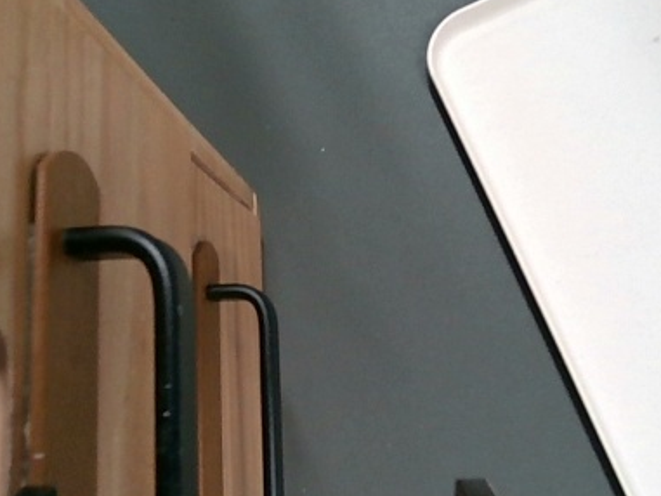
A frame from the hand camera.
farther object (the spot at <347, 16> | the identical handle at <271, 489>) ... spot at <347, 16>
farther object (the spot at <217, 229> | the spot at <356, 11>) ... spot at <356, 11>
the spot at <410, 66> distance from viewpoint (centimetres) ... 45.5
viewer distance to the spot at <490, 23> (centimetres) ... 45.0
the spot at <639, 212> camera depth (centimetres) ... 41.8
